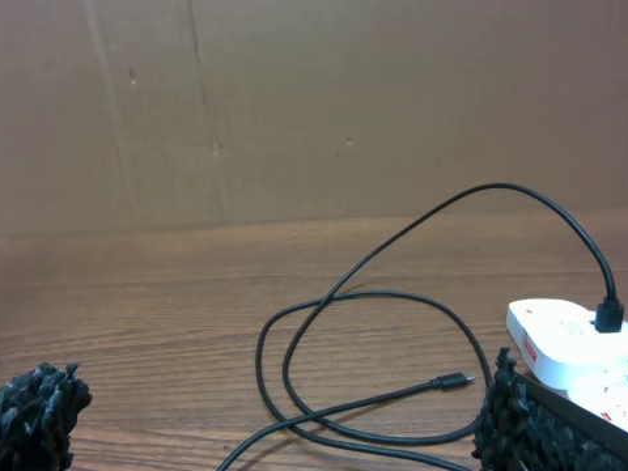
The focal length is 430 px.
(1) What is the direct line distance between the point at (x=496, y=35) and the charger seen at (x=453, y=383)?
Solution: 0.425 m
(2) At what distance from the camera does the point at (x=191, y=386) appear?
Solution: 0.351 m
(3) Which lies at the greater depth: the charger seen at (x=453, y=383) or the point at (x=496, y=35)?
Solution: the point at (x=496, y=35)
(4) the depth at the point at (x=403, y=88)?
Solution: 0.563 m
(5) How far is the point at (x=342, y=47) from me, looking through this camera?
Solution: 0.545 m
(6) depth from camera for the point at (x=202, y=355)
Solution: 0.384 m
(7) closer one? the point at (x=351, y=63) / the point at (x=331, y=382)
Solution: the point at (x=331, y=382)
